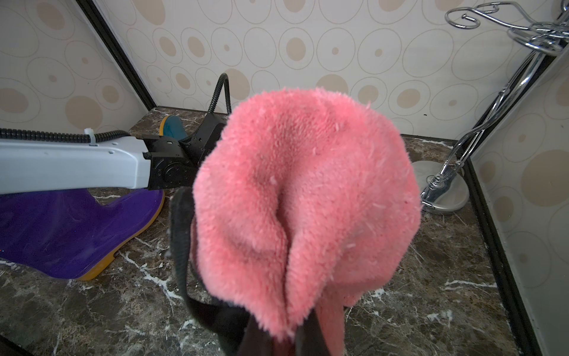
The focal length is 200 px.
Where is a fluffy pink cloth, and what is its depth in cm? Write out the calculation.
Location: (307, 190)
Edges: (245, 308), (363, 106)
Apparent span = √((363 − 245)² + (308 − 106)²) = 234 px
Actual span ≈ 8.1 cm
Depth = focal length × actual span ÷ apparent span = 200 × 8.1 ÷ 234 = 6.9 cm
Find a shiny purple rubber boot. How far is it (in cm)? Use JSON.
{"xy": [64, 234], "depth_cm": 36.8}
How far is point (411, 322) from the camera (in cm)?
34.9
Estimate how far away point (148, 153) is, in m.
0.28
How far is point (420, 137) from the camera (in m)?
0.62
